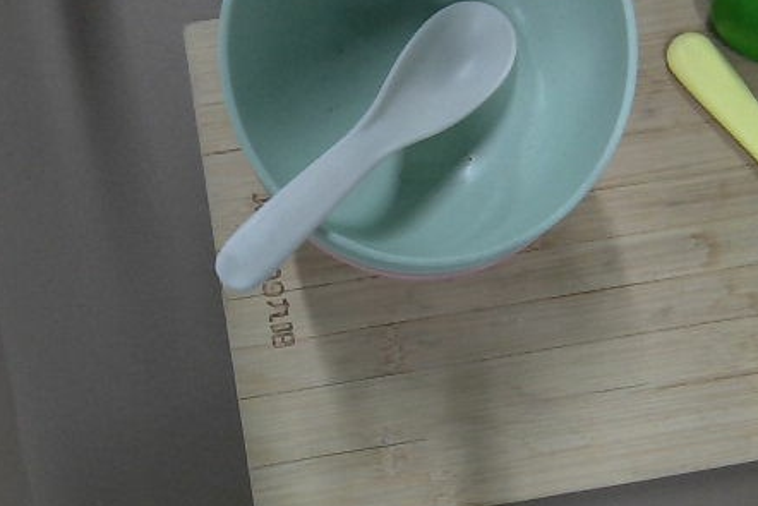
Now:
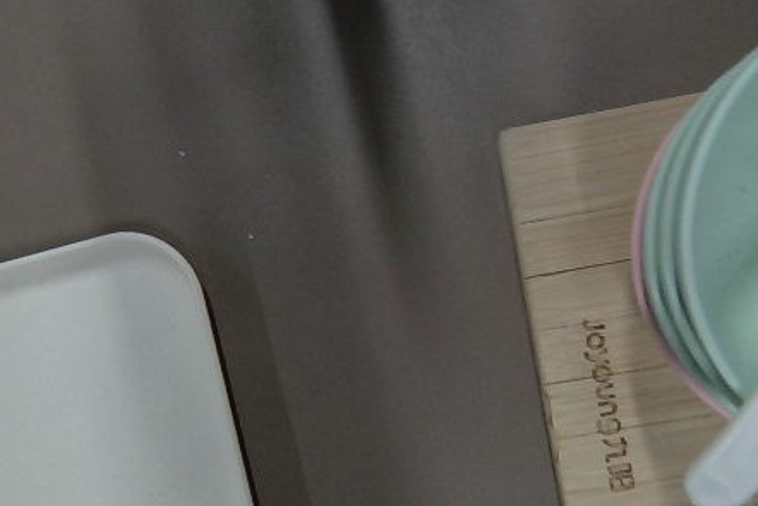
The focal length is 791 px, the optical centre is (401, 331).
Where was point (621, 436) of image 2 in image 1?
[284, 298]
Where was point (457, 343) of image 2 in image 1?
[145, 220]
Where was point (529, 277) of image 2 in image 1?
[205, 154]
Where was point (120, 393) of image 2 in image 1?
out of view
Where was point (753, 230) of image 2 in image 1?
[352, 89]
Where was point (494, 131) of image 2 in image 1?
[184, 30]
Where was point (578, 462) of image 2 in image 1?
[244, 321]
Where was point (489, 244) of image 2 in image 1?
[177, 130]
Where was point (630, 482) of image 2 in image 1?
[290, 340]
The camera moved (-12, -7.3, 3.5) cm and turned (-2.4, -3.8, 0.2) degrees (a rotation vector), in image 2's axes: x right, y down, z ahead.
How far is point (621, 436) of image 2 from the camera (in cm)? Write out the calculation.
Same point in image 1: (284, 298)
Lens distortion: small
With the camera's turn undone = (284, 298) rotated by (2.4, 3.8, -0.2) degrees = (337, 265)
Parallax in x = 337 − 621 = -284 px
Pixels from centre = 337 − 401 = -64 px
Depth = (focal length × move right − pixels from centre × move ahead) / parallax = (791 × (-12) − (-64) × 3.5) / (-284) = (-9492 − (-224)) / (-284) = -9268 / (-284) = 32.6 cm
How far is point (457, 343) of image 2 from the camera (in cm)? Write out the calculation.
Same point in image 1: (145, 220)
Lens distortion: small
With the camera's turn undone = (145, 220) rotated by (2.4, 3.8, -0.2) degrees = (200, 189)
Parallax in x = 200 − 457 = -257 px
Pixels from centre = 200 − 401 = -201 px
Depth = (focal length × move right − pixels from centre × move ahead) / parallax = (791 × (-12) − (-201) × 3.5) / (-257) = (-9492 − (-703.5)) / (-257) = -8788.5 / (-257) = 34.2 cm
